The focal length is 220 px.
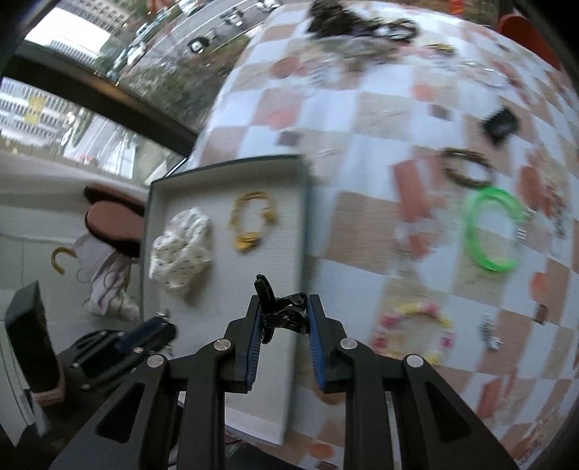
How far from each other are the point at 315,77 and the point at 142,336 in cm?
34.9

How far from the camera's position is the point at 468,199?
5.96 inches

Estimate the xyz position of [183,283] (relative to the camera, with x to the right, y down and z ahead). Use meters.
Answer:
(-0.110, 0.041, 0.225)

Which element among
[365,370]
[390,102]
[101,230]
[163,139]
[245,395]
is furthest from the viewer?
[163,139]

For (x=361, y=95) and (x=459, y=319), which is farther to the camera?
(x=361, y=95)

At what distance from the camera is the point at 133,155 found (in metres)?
2.150

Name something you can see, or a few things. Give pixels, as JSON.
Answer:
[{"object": "brown braided bracelet", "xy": [467, 166]}, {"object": "pastel bead bracelet", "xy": [411, 329]}, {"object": "black comb clip", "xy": [501, 123]}, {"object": "green bangle", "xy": [488, 231]}]

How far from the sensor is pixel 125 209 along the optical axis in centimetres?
44.8

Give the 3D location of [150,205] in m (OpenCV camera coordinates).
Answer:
(-0.176, -0.054, 0.253)

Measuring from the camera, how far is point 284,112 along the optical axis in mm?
231

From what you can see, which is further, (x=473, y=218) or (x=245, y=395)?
(x=245, y=395)

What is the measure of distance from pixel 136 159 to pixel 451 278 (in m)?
2.898

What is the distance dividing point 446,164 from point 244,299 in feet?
0.808

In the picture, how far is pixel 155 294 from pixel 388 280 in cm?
28.6

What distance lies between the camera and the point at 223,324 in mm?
228

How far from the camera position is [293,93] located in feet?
0.754

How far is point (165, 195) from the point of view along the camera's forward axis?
27.0 cm

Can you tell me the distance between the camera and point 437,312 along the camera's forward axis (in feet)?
0.508
